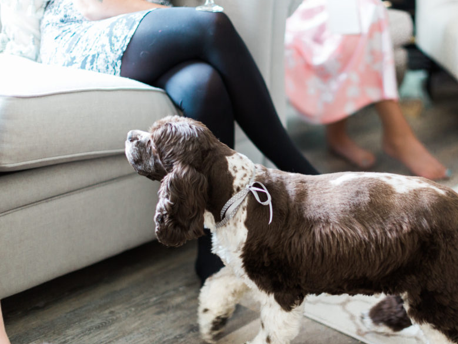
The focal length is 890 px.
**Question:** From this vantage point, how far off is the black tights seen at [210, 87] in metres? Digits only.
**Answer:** 2.19

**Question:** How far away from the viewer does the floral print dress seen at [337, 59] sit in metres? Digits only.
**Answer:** 3.02

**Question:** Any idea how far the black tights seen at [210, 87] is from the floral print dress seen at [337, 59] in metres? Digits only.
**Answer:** 0.92

